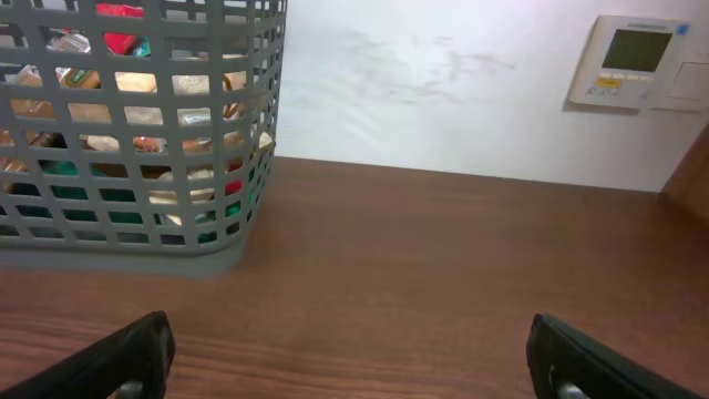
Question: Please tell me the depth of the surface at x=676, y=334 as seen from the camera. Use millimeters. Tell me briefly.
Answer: The camera is 339 millimeters from the surface at x=676, y=334.

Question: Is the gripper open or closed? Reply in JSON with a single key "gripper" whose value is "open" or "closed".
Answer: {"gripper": "open"}

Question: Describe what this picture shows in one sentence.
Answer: A grey plastic basket full of assorted packaged items sits on a brown wood-grain surface against a white wall with a small control panel on it, with two dark gripper fingers at the bottom of the view.

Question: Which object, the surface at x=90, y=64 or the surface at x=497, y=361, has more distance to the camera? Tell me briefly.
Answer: The surface at x=497, y=361 is the more distant one.

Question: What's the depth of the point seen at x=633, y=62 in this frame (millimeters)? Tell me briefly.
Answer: 518 millimeters, roughly.

